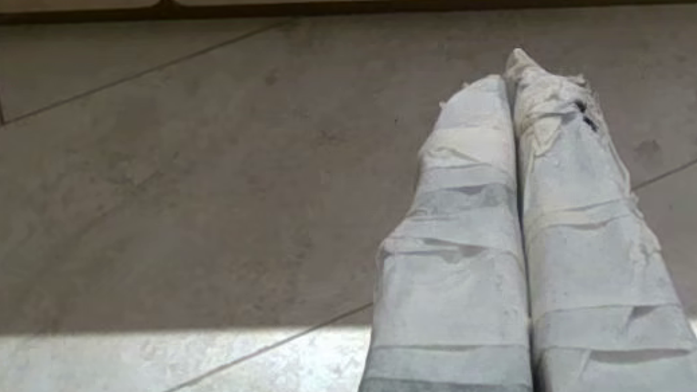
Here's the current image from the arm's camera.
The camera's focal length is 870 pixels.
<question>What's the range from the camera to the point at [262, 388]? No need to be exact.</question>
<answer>75 centimetres.</answer>
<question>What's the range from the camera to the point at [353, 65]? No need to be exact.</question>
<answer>90 centimetres.</answer>
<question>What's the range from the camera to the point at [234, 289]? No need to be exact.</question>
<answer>80 centimetres.</answer>
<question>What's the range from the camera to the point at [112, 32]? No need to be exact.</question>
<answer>96 centimetres.</answer>
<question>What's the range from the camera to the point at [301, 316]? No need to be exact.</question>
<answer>78 centimetres.</answer>
